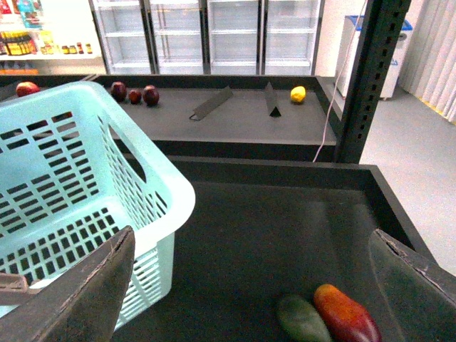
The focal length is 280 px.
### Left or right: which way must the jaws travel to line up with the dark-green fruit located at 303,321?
Right

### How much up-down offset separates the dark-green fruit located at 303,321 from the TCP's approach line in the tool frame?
35.5 cm down

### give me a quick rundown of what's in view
A pale mint slotted plastic basket sits at the left of a dark counter, with a dark green item and a red one near the gripper jaws at the bottom. Further back is another dark surface with a few dark red round items, a small yellow one and two dark flat objects. Behind that are windows, plus shelves with small containers at the upper left.

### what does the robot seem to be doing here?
Probably picking up produce-like items, maybe for the basket

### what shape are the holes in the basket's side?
They're small elongated slots with rounded ends, set in rows.

